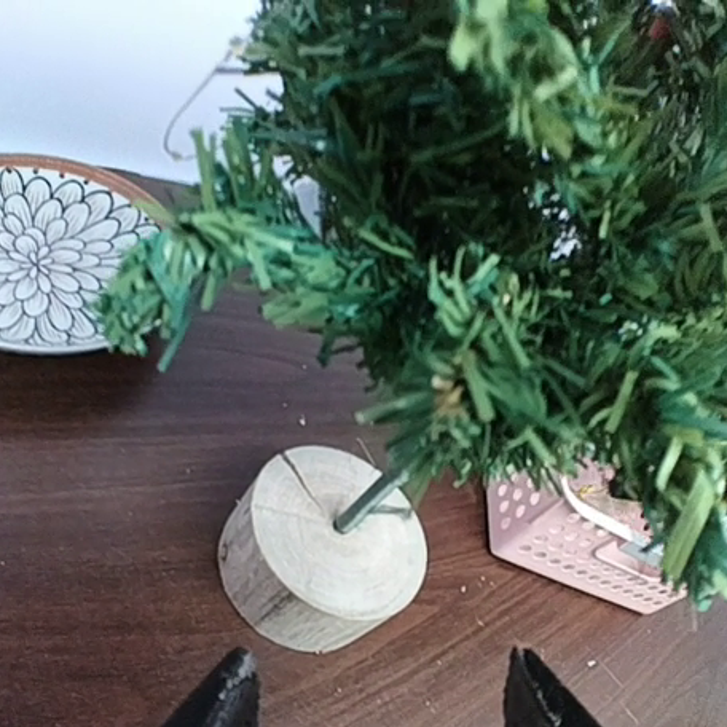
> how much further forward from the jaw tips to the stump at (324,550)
12.0 cm
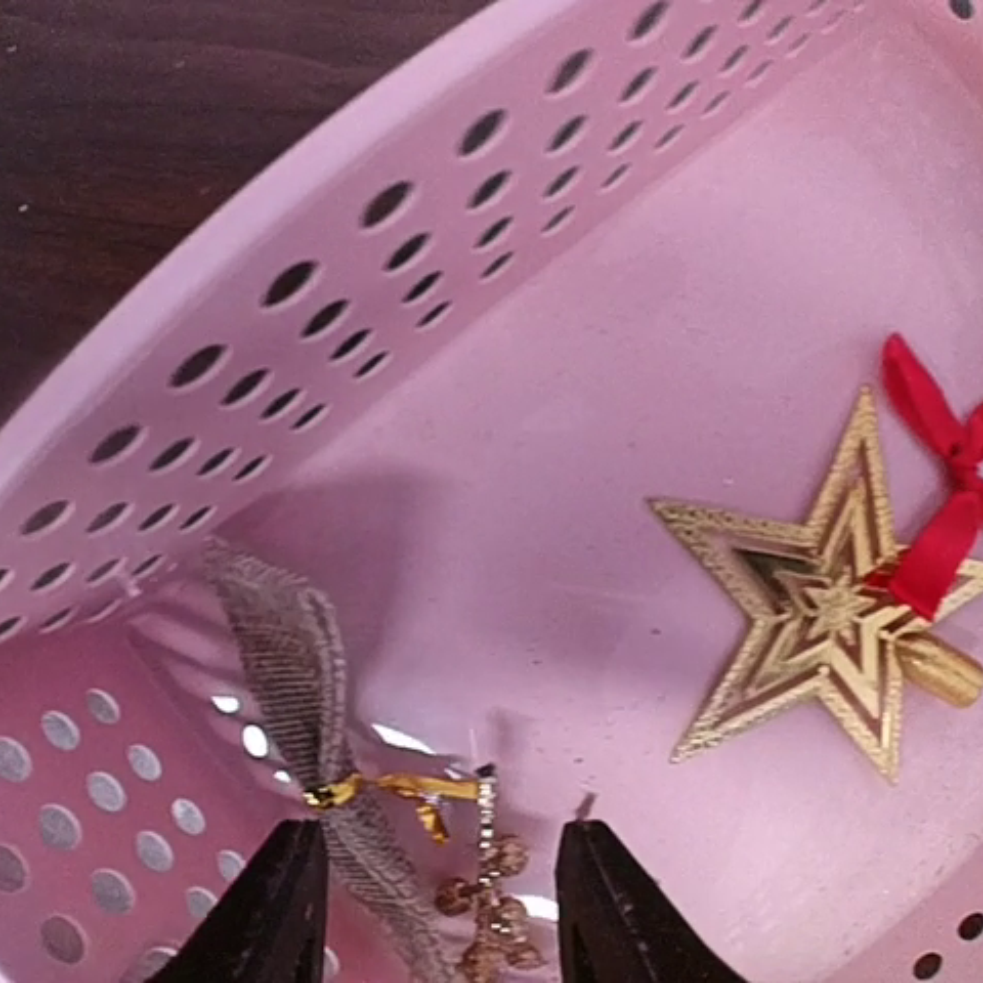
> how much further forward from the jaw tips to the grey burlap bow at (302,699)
4.6 cm
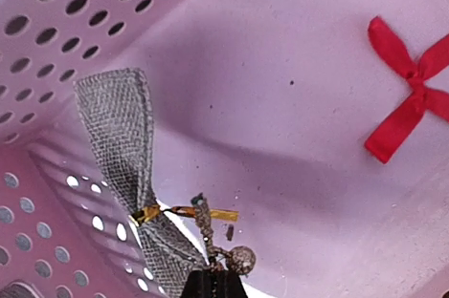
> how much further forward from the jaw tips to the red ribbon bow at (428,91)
5.8 cm
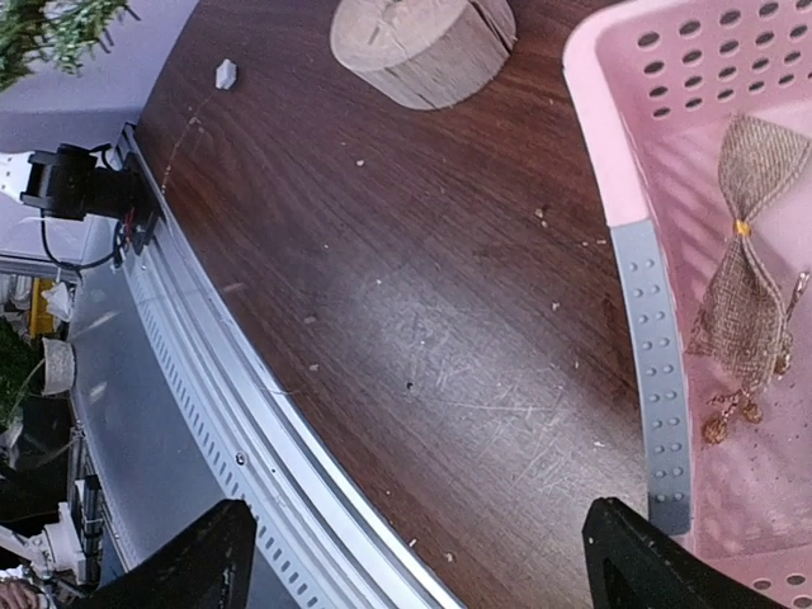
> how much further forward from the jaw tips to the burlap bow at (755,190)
7.6 cm
